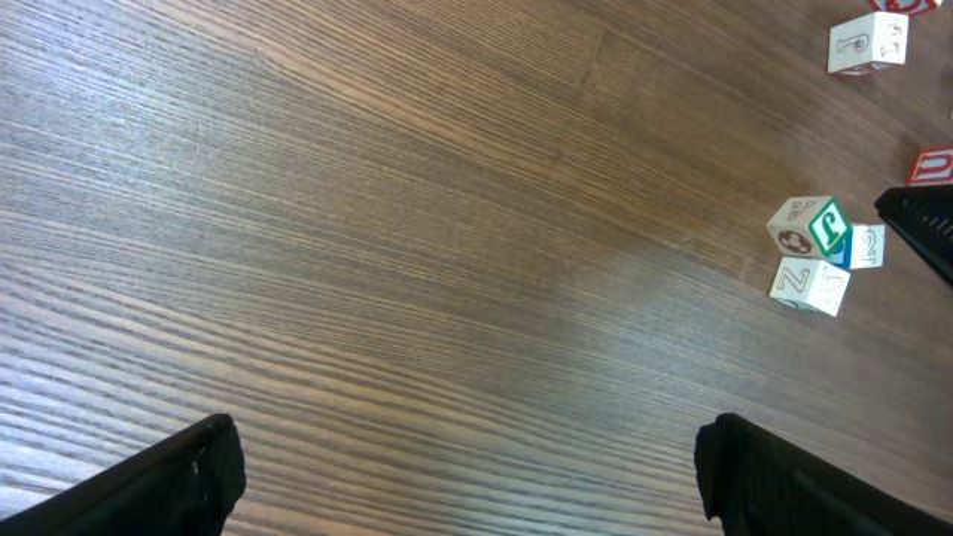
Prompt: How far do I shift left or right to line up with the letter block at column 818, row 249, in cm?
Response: 22.0 centimetres right

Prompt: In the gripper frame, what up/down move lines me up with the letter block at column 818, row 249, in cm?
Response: 5.2 centimetres down

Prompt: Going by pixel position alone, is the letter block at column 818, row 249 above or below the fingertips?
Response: above

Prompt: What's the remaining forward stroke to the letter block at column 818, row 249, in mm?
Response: 212 millimetres

